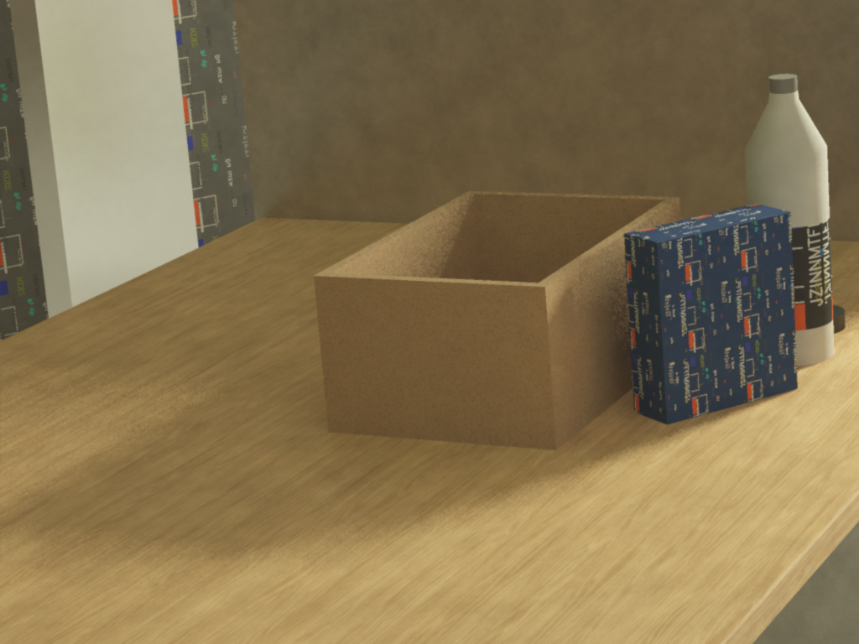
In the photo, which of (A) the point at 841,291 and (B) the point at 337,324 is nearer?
(B) the point at 337,324

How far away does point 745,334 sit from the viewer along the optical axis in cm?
254.2

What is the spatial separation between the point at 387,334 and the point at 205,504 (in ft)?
0.884

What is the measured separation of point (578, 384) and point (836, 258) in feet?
2.314

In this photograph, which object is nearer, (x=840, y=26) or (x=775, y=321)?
(x=775, y=321)

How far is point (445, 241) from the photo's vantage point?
9.117 ft

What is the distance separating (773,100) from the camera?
2.628m

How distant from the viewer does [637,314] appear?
2.516 m

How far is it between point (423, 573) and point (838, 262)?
3.567 feet

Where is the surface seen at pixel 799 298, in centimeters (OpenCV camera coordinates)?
(39.8, -2.6, 265.1)

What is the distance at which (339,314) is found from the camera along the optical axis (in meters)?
2.531

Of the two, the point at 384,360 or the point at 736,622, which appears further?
the point at 384,360

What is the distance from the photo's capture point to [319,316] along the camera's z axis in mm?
2543

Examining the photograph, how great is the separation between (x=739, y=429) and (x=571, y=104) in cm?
91.8

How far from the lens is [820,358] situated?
267.7 centimetres

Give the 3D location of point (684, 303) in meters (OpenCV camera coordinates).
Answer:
(0.259, -0.018, 2.493)

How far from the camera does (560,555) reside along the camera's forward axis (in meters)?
2.184
